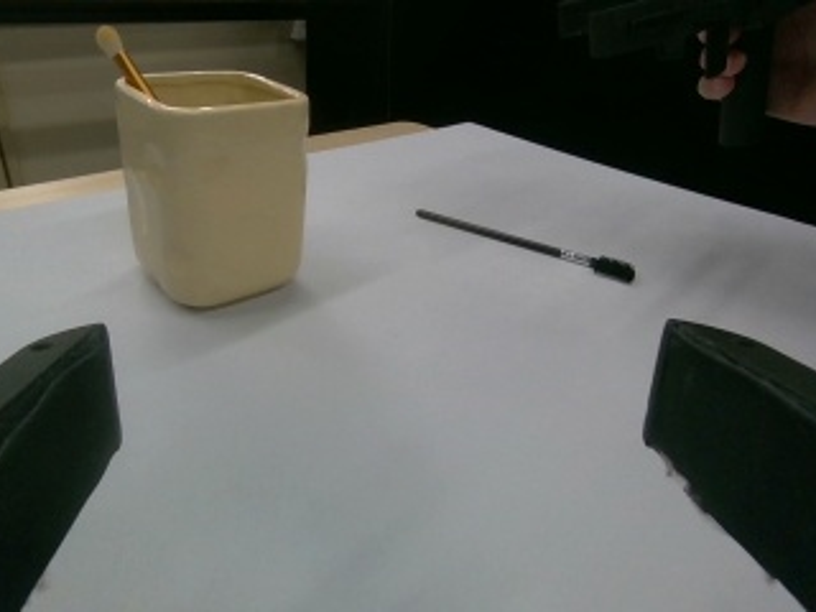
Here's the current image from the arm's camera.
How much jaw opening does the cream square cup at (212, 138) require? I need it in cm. 9.3 centimetres
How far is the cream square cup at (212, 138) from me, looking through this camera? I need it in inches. Approximately 9.9 inches.
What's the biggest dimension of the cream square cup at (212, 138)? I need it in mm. Around 136 millimetres long.
